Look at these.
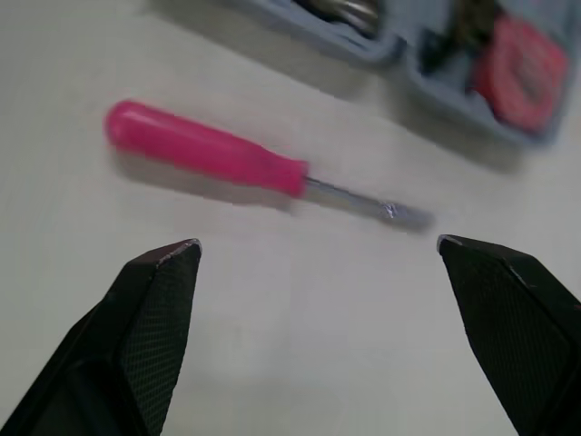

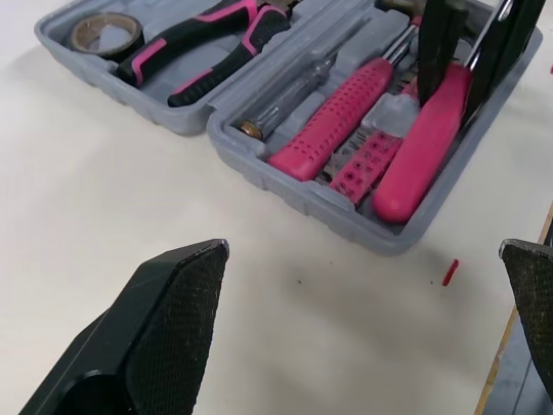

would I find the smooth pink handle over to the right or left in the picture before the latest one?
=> left
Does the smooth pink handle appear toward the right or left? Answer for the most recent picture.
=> right
